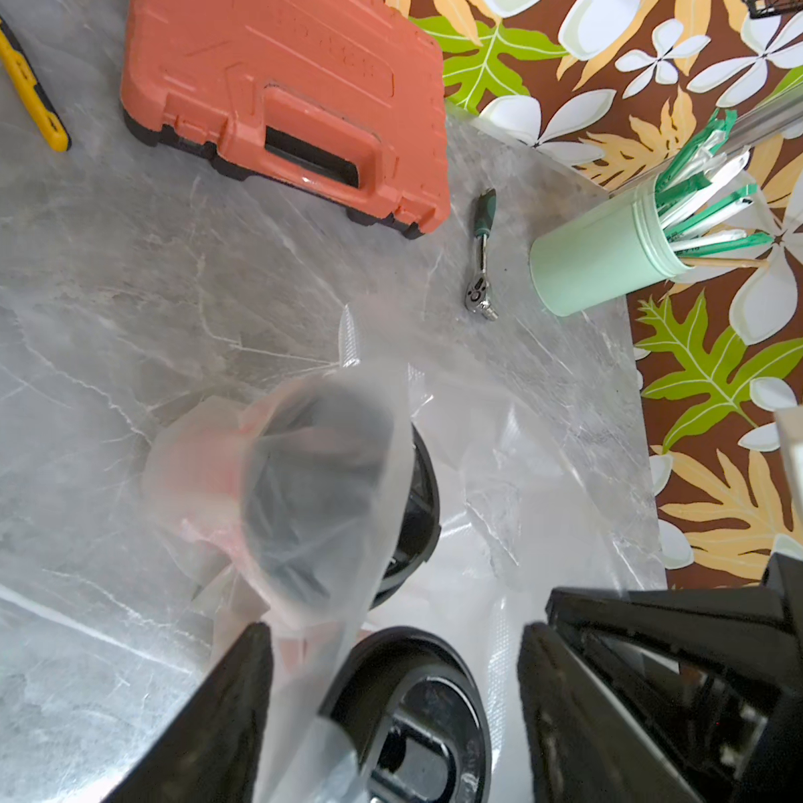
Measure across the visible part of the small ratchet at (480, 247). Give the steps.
Real size ≈ 13.7 cm
Opposite edges: (480, 197), (480, 314)
Apparent size = 314 − 197 = 117 px
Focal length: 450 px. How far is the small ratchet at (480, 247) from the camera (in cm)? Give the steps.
Distance = focal length × real size / apparent size = 450 × 13.7 / 117 = 52.7 cm
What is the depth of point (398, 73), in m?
0.412
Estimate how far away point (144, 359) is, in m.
0.305
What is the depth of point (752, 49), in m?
0.528
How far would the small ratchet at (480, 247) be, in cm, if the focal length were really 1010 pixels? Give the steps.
Distance = focal length × real size / apparent size = 1010 × 13.7 / 117 = 118.3 cm
